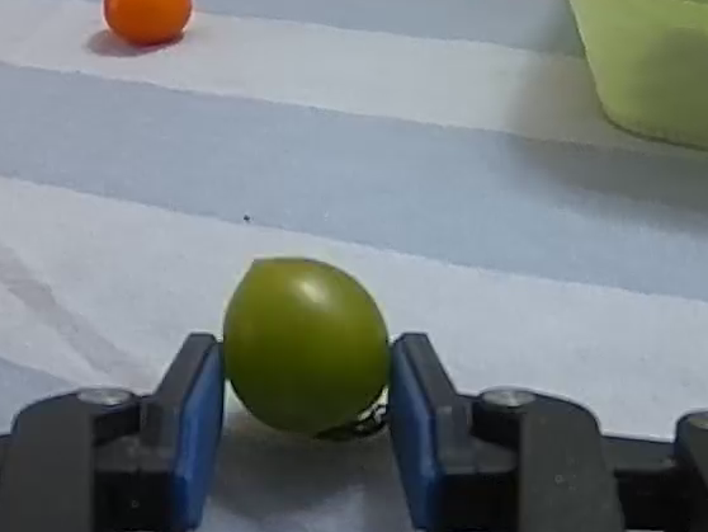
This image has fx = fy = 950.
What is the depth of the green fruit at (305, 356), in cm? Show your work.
Actual size ≈ 2.8 cm
Edges: (305, 258), (305, 437)
Size in the image = 437 − 258 = 179 px
Distance from the camera = focal length × actual size / size in the image = 950 × 2.8 / 179 = 14.9 cm
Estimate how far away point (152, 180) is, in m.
0.250
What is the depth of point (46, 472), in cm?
7.9
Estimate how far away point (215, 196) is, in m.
0.241
